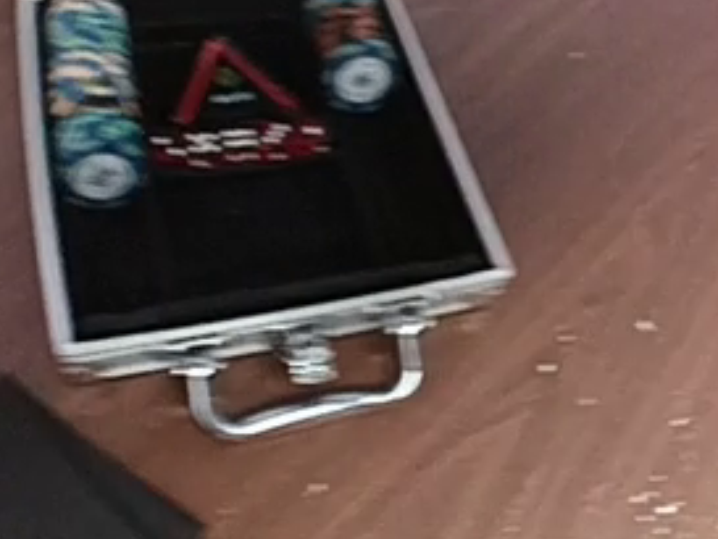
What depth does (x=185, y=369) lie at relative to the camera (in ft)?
1.181

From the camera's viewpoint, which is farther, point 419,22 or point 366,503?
point 419,22

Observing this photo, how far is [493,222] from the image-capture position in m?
0.463

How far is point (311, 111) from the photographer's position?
17.91 inches

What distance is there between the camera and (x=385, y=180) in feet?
1.466

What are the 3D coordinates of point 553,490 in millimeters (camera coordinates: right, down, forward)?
(87, 102, 390)

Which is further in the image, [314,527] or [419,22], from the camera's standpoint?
[419,22]

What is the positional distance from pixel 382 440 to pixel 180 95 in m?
0.200

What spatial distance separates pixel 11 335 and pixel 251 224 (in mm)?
123

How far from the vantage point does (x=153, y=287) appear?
0.383 m

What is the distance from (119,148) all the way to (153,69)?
79 millimetres

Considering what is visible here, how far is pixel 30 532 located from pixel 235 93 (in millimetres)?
242

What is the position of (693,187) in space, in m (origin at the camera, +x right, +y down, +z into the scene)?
(0.203, -0.049, 0.511)

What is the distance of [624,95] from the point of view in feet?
1.771

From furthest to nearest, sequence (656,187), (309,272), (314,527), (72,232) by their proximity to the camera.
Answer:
(656,187)
(309,272)
(72,232)
(314,527)

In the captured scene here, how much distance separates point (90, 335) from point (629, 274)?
11.10 inches

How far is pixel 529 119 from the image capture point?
0.508 metres

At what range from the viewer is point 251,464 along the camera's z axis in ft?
1.213

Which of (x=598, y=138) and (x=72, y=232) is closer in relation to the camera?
(x=72, y=232)

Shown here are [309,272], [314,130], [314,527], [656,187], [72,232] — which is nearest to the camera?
[314,527]

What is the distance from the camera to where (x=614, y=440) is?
1.350ft

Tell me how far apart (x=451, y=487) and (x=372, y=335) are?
0.079m

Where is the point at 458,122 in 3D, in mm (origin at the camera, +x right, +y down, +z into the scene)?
(56, -84, 495)
